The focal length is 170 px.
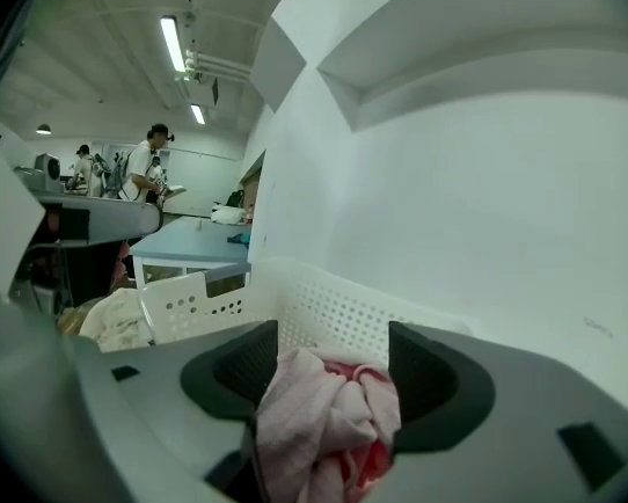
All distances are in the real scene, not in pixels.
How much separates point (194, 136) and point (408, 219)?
6058 mm

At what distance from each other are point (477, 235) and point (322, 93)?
50.0 centimetres

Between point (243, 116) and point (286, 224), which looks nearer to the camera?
point (286, 224)

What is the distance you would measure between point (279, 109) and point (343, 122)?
0.33 meters

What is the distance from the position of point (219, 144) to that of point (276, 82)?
5.29 metres

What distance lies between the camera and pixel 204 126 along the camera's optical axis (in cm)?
395.0

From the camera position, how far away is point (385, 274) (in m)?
0.33

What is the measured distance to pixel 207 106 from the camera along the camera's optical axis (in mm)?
2921

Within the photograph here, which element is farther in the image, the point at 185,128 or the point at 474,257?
the point at 185,128

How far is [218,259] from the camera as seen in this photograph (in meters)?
0.85

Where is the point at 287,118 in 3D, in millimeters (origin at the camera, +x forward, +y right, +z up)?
(382, -74, 341)

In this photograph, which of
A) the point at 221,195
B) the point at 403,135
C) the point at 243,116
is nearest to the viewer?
the point at 403,135

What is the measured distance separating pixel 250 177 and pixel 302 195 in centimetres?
301.8

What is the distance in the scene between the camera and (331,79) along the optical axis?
362mm

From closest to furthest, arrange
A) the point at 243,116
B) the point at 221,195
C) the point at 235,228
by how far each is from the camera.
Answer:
the point at 235,228
the point at 243,116
the point at 221,195

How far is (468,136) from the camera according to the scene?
0.18m

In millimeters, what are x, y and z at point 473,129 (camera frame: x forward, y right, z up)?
(167, 242, 187)

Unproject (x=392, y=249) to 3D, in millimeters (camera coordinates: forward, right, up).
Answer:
(318, 151, 2)

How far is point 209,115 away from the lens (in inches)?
135.67

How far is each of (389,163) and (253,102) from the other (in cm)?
406.5

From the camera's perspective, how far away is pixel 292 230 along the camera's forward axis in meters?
0.47

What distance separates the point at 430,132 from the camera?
236mm

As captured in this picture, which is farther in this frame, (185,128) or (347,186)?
(185,128)
